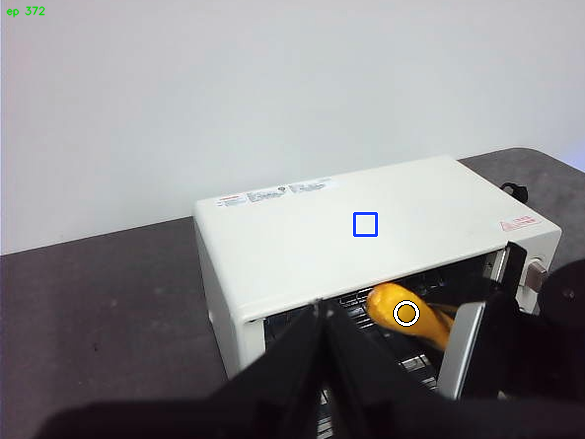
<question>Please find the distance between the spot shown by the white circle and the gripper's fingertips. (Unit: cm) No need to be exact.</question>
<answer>24</answer>
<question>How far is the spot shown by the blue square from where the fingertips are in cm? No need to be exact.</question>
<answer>36</answer>
